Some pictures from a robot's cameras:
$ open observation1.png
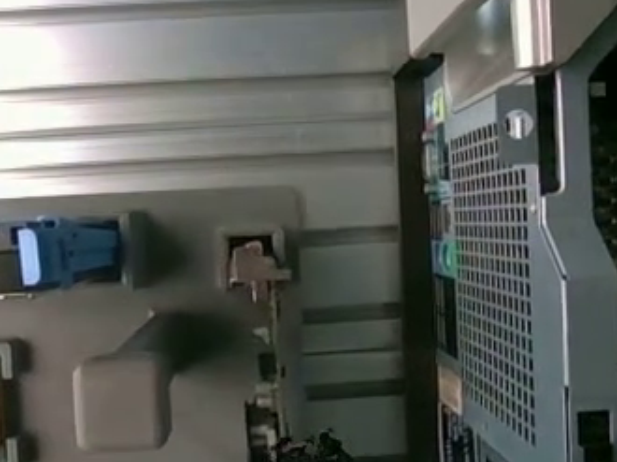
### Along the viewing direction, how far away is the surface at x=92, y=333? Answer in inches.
approximately 14.3 inches

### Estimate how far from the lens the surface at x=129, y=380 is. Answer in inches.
approximately 9.0 inches

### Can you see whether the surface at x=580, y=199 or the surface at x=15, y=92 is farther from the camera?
the surface at x=15, y=92

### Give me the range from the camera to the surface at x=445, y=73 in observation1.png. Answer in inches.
approximately 13.0 inches

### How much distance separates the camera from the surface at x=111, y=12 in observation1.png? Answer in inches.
approximately 14.6 inches

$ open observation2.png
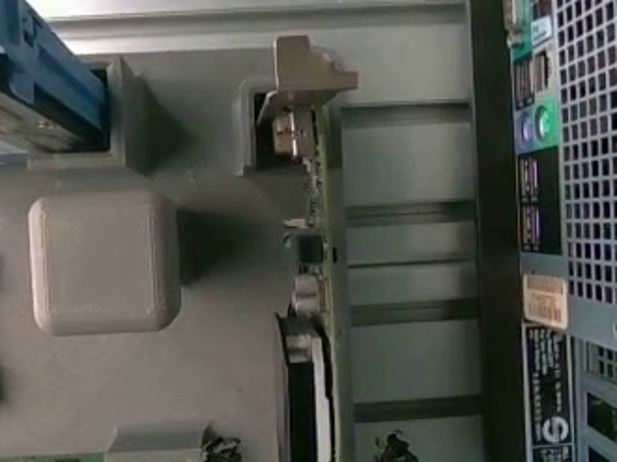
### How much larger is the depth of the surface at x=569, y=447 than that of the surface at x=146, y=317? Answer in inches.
approximately 5.3 inches

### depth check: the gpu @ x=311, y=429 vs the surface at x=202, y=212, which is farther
the surface at x=202, y=212

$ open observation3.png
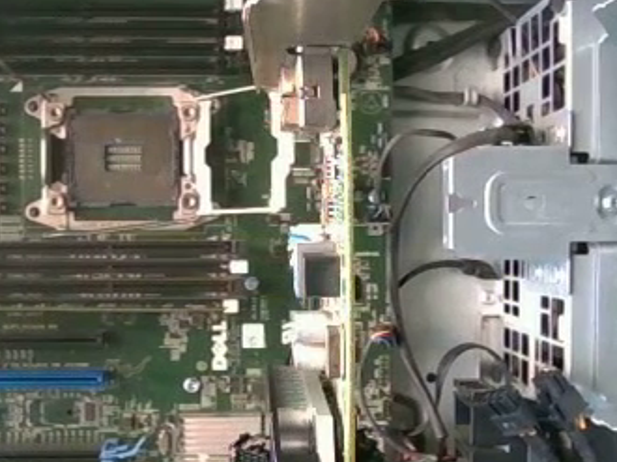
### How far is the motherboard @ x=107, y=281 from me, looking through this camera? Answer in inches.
approximately 15.0 inches

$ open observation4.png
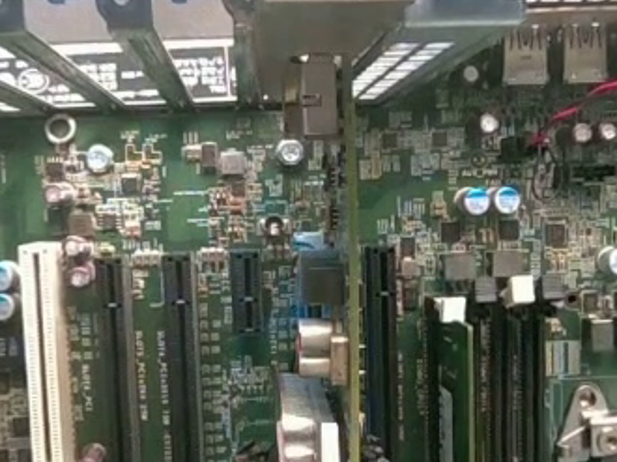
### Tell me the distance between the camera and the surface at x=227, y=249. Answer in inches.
approximately 9.0 inches

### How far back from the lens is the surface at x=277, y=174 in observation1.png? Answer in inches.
approximately 14.8 inches

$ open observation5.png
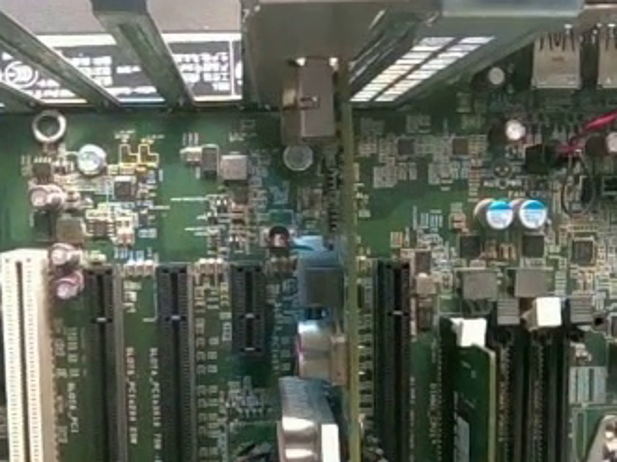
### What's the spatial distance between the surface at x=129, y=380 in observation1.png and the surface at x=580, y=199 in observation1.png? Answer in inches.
approximately 5.9 inches

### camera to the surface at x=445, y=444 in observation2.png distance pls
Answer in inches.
approximately 11.7 inches

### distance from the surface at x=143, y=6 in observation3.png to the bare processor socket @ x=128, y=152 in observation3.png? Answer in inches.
approximately 3.0 inches

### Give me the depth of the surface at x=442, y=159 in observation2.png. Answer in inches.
approximately 11.7 inches

